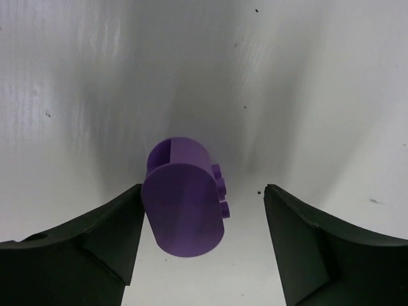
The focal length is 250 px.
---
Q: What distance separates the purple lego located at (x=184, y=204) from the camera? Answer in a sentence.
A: The estimated depth of the purple lego located at (x=184, y=204) from the camera is 123 millimetres.
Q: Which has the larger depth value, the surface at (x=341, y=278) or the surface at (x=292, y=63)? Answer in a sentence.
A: When the surface at (x=341, y=278) and the surface at (x=292, y=63) are compared by camera distance, the farther is the surface at (x=292, y=63).
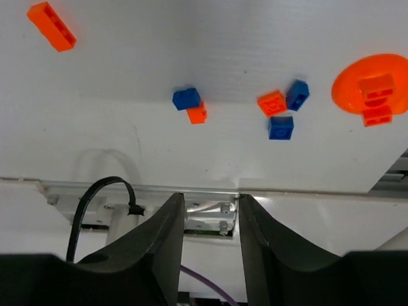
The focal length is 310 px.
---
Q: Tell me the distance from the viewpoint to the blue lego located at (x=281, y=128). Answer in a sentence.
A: The camera sees the blue lego located at (x=281, y=128) at a depth of 209 millimetres.
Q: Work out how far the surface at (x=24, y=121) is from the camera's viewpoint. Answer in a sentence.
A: The distance from the camera to the surface at (x=24, y=121) is 235 millimetres.
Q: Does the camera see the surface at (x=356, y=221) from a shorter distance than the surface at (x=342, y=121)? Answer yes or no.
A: No
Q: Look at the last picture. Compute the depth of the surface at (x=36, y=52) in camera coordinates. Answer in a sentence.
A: The camera is separated from the surface at (x=36, y=52) by 182 millimetres.
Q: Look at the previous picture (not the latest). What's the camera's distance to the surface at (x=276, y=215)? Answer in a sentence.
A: The estimated depth of the surface at (x=276, y=215) from the camera is 125 millimetres.
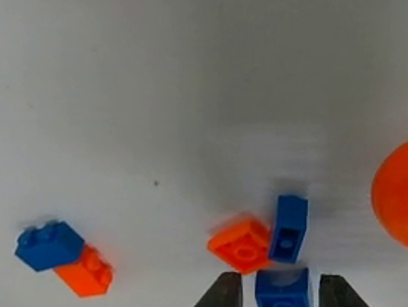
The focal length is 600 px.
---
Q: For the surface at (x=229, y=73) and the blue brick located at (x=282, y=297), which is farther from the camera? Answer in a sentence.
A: Given the surface at (x=229, y=73) and the blue brick located at (x=282, y=297), the farther one from the lens is the blue brick located at (x=282, y=297).
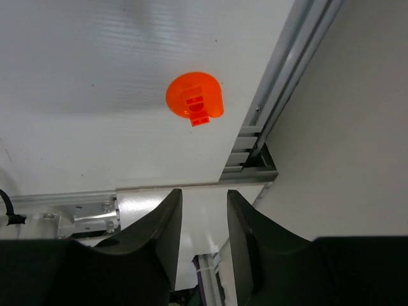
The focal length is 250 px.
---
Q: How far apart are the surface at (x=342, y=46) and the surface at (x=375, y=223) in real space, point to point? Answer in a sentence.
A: Measured in 3D, the distance from the surface at (x=342, y=46) to the surface at (x=375, y=223) is 154 millimetres.
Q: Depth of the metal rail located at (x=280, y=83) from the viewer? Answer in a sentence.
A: In camera coordinates, the metal rail located at (x=280, y=83) has a depth of 241 millimetres.
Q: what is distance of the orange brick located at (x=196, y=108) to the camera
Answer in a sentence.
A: The orange brick located at (x=196, y=108) is at a depth of 208 millimetres.
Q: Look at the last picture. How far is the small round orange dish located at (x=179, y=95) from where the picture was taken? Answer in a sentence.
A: The small round orange dish located at (x=179, y=95) appears at a camera distance of 202 millimetres.
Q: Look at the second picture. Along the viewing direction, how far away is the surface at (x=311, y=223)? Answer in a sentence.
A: Relative to the camera, the surface at (x=311, y=223) sits at a depth of 343 millimetres.
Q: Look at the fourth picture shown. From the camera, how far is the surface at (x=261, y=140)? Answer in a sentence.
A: In camera coordinates, the surface at (x=261, y=140) has a depth of 317 millimetres.
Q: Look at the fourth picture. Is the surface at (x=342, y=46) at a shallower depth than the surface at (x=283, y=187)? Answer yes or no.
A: Yes
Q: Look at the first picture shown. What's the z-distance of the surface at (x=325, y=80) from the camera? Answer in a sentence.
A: The estimated depth of the surface at (x=325, y=80) from the camera is 136 millimetres.
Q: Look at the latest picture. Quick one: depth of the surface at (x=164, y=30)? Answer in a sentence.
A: Along the camera's viewing axis, the surface at (x=164, y=30) is 164 millimetres out.
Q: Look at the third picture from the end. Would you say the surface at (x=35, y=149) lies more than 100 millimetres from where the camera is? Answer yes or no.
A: Yes
